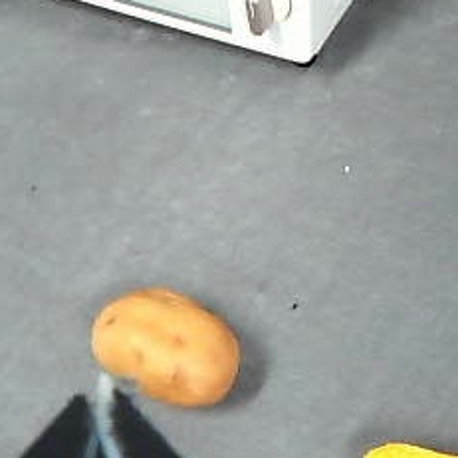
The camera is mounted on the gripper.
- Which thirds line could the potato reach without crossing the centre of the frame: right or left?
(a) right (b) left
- b
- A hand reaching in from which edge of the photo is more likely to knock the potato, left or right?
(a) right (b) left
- b
